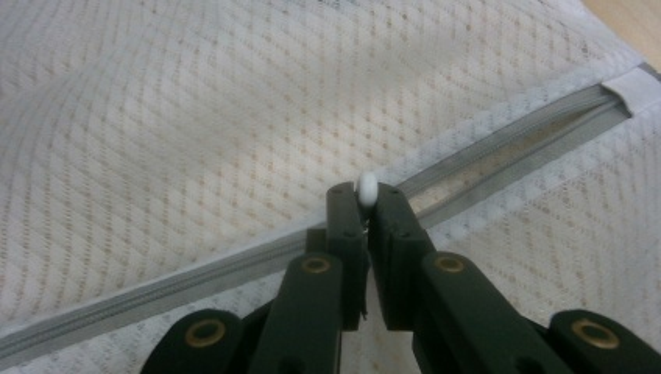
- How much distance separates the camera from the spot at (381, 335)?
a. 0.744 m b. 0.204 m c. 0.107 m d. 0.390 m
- c
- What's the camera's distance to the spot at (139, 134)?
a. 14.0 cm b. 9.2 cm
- a
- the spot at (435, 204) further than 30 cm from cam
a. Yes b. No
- b
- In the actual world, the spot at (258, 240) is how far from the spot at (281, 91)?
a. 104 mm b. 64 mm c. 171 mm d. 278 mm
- b
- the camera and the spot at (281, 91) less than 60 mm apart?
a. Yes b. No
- b
